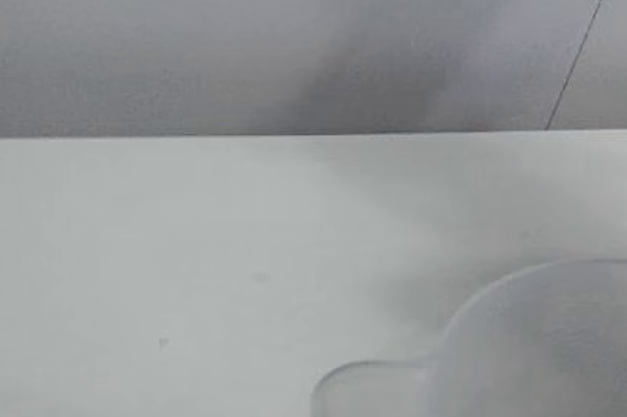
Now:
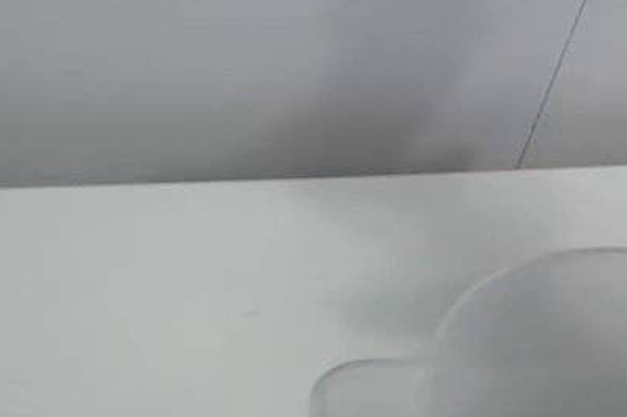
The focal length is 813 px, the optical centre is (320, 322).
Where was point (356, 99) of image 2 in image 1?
[374, 53]
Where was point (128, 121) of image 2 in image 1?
[131, 70]
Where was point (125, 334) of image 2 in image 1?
[118, 288]
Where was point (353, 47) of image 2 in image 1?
out of view
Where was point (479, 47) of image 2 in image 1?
[507, 0]
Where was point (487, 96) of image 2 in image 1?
[513, 54]
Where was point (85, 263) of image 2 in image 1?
[79, 213]
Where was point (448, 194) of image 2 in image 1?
[470, 153]
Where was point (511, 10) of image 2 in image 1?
out of view
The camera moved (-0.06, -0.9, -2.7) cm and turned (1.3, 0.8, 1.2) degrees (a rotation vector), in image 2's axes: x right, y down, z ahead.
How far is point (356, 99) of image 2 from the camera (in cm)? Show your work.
Match in image 1: (374, 53)
Lens distortion: small
Without the rotation = (374, 53) rotated by (-1.3, -0.8, -1.2) degrees = (357, 73)
Shift in y = 73 - 99 = -26 px
Pixels from centre = 73 - 322 = -249 px
Depth = (focal length · move down - pixels from centre · move ahead) / shift = (813 · (-0.9) - (-249) · (-2.7)) / (-26) = (-731.7 - 672.3) / (-26) = -1404 / (-26) = 54.0 cm
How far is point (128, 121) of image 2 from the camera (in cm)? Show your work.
Match in image 1: (131, 70)
Lens distortion: small
Without the rotation = (131, 70) rotated by (-1.3, -0.8, -1.2) degrees = (115, 93)
Shift in y = 93 - 121 = -28 px
Pixels from centre = 93 - 322 = -229 px
Depth = (focal length · move down - pixels from centre · move ahead) / shift = (813 · (-0.9) - (-229) · (-2.7)) / (-28) = (-731.7 - 618.3) / (-28) = -1350 / (-28) = 48.2 cm
